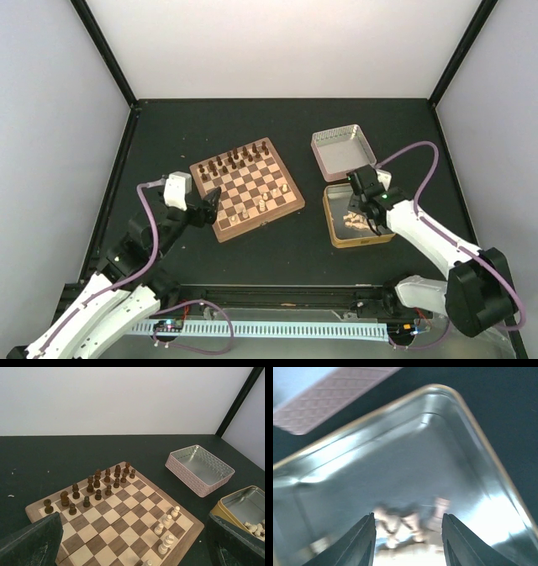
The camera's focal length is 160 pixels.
Report fingertip-to-square wooden checkered board at 120,532 range.
Options: 26cm | 17cm
26cm

Does the gold rectangular tin at 219,510 appear on the left or right relative to the tool tip?
Options: right | left
right

Tell me how much farther the gripper must advance to line up with the gold rectangular tin at 219,510.
Options: 71cm | 25cm | 15cm | 43cm
25cm

